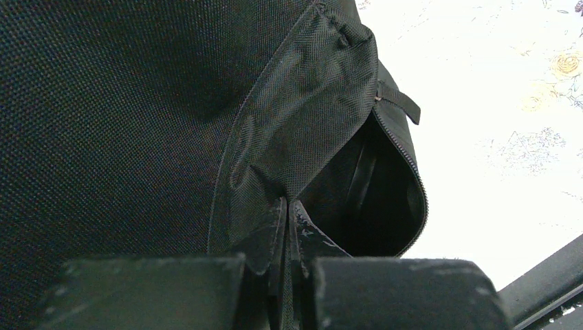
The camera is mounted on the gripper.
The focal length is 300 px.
[request] By what amount is the spot at pixel column 498, row 227 deeper than the spot at pixel column 79, row 225?
[reply] 6.8 inches
[request] By what amount is the spot at pixel column 511, row 305 deeper than the spot at pixel column 60, row 229?
[reply] 6.8 inches
[request] By what amount is the spot at pixel column 518, row 223 deeper than the spot at pixel column 230, row 170?
[reply] 4.2 inches
[request] Quick sanity check: the spot at pixel column 414, row 214 more than 5.4 inches out from the camera? Yes or no?
[reply] Yes
[request] Between the spot at pixel column 511, row 305 and the spot at pixel column 498, row 227, what's the distance?
[reply] 2.9 inches
